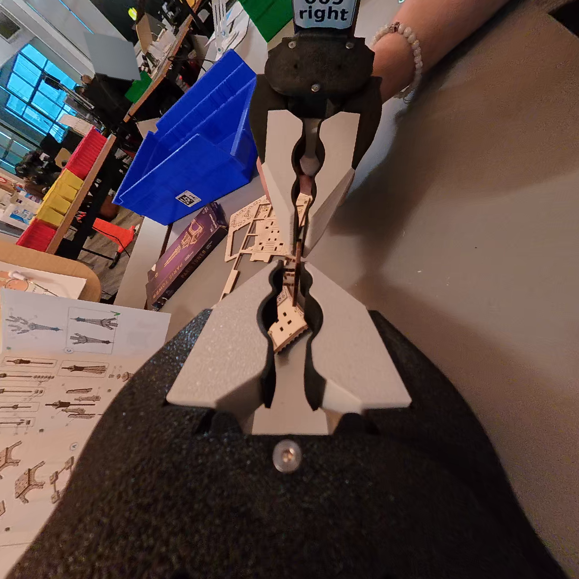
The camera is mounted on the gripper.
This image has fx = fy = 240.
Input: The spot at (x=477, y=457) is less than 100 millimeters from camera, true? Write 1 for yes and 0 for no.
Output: 1
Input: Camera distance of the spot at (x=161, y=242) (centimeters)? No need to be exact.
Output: 53
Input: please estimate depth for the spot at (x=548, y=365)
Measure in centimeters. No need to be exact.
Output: 13
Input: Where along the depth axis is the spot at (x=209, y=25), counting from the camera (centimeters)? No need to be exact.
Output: 318
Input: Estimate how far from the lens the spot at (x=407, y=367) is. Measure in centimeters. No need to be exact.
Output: 7
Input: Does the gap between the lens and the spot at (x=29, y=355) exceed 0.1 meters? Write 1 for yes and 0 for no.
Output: 1
